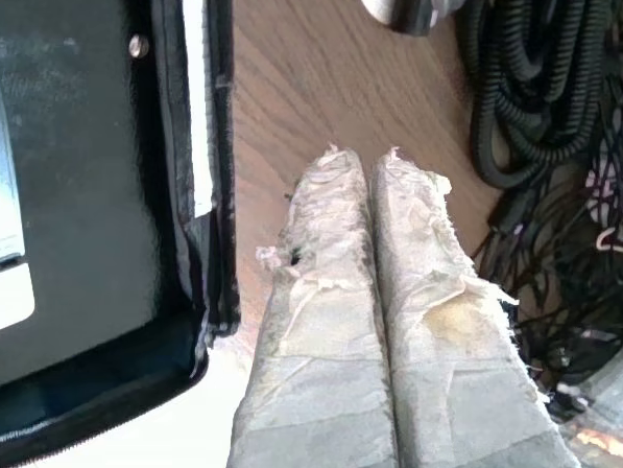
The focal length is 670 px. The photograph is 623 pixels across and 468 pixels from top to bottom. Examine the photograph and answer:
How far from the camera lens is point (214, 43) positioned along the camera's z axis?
0.912 ft

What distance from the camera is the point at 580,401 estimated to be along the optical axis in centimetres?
77.5

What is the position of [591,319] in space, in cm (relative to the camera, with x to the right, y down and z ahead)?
(38.9, 11.9, 94.1)

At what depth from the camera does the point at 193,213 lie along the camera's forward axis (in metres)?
0.31

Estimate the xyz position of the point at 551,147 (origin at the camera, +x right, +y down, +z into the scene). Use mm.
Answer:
(250, -90, 701)

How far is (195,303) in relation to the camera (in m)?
0.33

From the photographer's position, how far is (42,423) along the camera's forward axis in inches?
11.09

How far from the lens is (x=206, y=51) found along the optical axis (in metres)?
0.28

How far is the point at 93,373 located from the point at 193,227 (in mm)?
80

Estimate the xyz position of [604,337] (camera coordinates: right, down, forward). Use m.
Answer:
(0.405, 0.144, 0.934)

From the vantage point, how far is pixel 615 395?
0.75 m

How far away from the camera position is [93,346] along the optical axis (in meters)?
0.31

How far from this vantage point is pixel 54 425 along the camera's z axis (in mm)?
284
